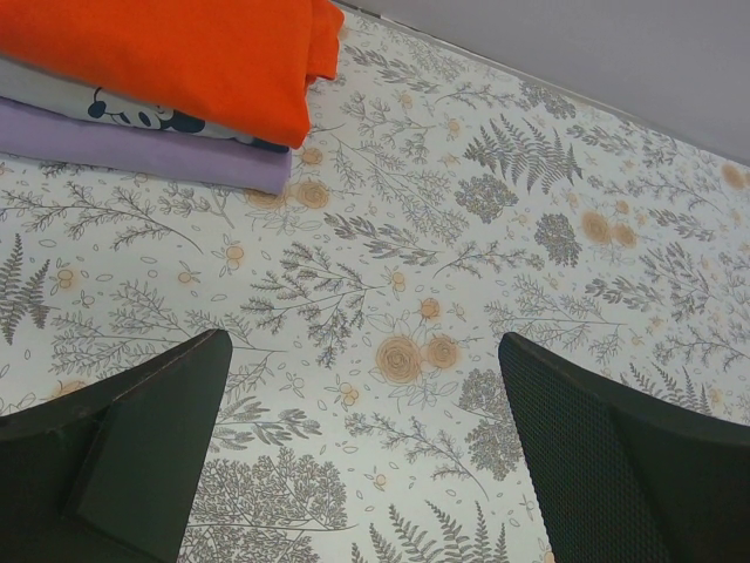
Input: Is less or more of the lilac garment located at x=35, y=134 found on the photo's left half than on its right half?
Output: More.
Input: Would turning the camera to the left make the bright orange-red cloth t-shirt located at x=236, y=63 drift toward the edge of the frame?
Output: No.
